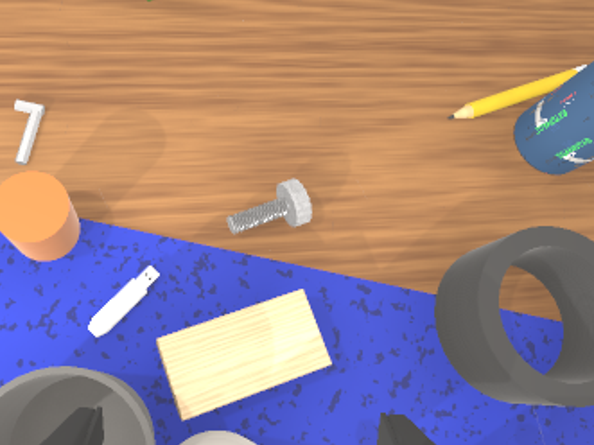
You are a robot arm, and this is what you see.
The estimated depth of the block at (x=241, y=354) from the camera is 280 millimeters.
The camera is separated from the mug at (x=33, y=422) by 271 millimeters.
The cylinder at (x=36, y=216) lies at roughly 263 millimeters from the camera.
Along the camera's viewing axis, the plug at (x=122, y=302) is 295 millimeters out.
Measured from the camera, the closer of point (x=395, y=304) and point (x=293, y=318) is point (x=293, y=318).
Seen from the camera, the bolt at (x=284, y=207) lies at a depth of 331 millimeters.
